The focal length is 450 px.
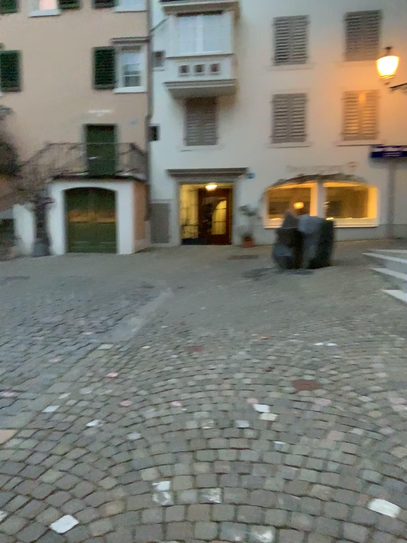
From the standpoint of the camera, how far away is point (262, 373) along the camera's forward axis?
3422mm

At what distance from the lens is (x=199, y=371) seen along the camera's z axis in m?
3.52

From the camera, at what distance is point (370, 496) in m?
1.96

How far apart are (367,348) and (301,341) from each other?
58cm

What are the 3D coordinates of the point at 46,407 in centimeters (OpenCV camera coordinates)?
(-102, 92, 293)

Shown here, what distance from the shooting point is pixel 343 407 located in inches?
110

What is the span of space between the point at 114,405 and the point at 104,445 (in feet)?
1.67

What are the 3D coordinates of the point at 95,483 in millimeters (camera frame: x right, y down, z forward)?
(-501, 1018, 2102)

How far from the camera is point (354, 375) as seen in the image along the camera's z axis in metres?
3.30

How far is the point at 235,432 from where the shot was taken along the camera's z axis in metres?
2.53

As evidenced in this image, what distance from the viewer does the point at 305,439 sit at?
2441mm

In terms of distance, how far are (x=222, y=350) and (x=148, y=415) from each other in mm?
1377

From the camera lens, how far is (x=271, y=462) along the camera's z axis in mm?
2230

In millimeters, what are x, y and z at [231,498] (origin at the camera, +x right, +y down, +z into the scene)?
(125, 1024, 1980)

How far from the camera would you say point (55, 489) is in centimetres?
206

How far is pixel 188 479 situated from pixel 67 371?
5.91 feet

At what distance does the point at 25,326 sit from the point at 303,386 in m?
3.18
